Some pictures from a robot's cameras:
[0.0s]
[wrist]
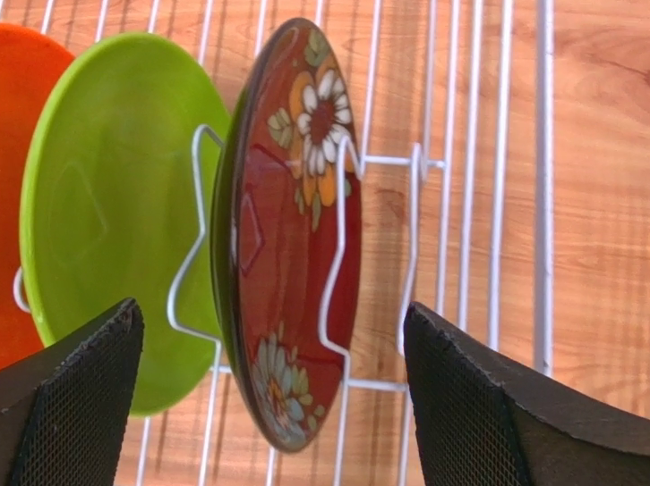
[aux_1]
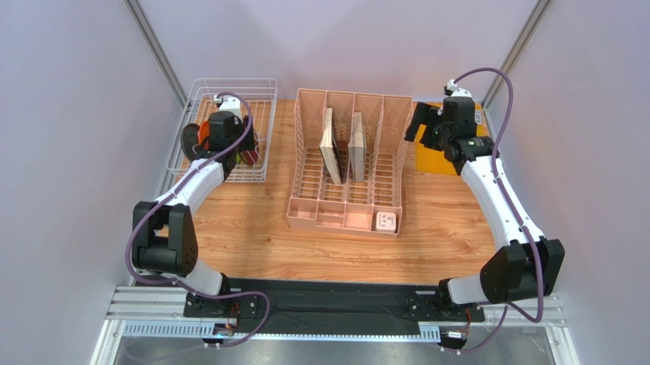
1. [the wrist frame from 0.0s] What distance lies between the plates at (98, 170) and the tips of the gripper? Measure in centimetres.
The gap is 8.9 cm.
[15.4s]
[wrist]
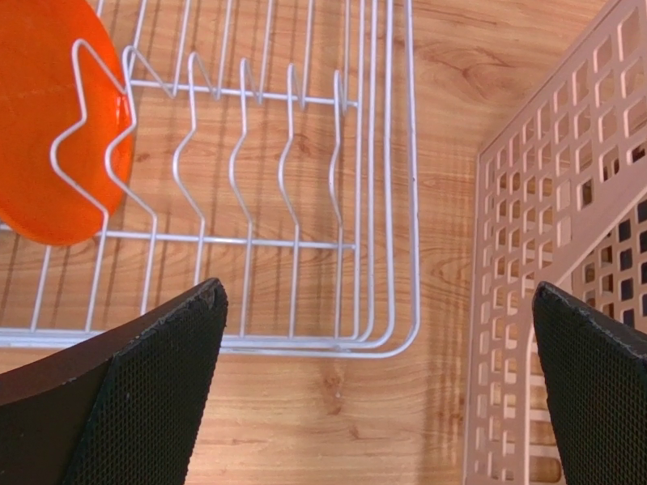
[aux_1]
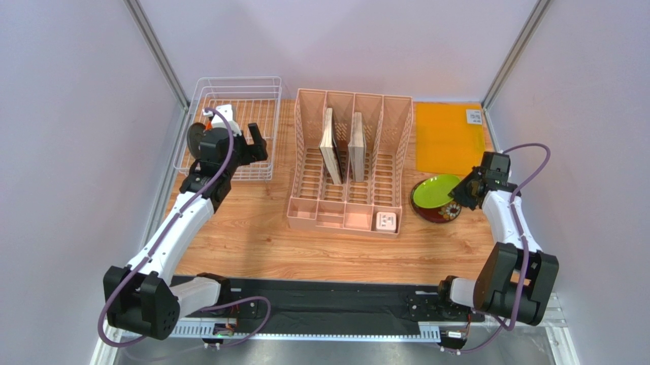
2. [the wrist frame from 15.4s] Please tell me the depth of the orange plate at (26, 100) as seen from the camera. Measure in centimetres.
Its depth is about 27.5 cm.
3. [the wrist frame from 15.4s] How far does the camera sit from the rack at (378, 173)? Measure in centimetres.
Maybe 40.8 cm.
